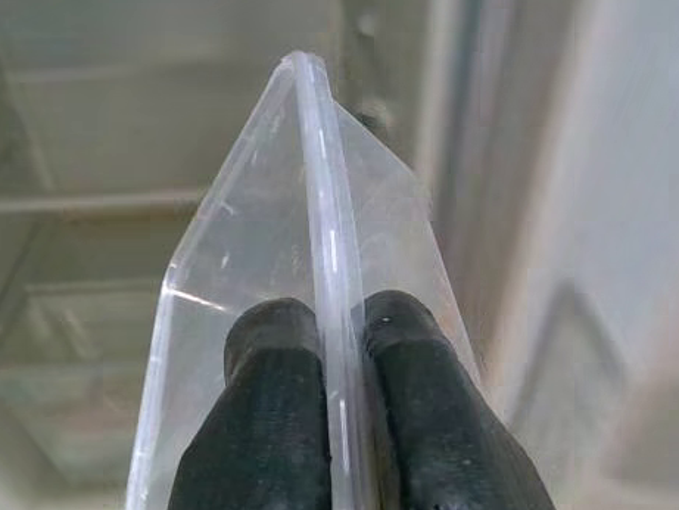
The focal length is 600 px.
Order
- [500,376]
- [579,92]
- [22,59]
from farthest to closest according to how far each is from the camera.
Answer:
[22,59]
[500,376]
[579,92]

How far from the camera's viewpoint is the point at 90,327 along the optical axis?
63.1 centimetres

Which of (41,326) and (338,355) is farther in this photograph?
(41,326)

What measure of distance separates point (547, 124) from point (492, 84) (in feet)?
0.087

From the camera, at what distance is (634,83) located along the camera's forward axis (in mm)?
186

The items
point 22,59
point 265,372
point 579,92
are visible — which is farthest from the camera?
point 22,59

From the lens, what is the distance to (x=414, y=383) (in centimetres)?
6.7

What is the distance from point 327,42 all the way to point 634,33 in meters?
0.434

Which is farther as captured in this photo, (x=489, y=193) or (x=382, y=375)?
(x=489, y=193)

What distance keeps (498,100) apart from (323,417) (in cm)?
18.2

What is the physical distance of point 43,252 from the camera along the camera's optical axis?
0.637m

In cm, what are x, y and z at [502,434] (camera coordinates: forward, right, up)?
(6.6, 1.8, -2.0)

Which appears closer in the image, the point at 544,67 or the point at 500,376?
the point at 544,67

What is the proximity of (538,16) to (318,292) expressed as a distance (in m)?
0.144

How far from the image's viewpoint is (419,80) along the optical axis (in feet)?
0.899

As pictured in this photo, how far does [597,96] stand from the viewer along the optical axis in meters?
0.195

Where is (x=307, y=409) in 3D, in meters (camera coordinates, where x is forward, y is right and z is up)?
(0.064, -0.004, -0.017)

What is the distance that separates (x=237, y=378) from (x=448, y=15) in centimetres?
21.2

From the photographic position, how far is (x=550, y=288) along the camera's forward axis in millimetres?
245

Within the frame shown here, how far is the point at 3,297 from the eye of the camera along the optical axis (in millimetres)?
584

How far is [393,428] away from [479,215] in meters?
0.204

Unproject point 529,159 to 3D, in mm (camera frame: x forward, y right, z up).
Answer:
(222, 68, 34)

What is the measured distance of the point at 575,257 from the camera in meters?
0.232
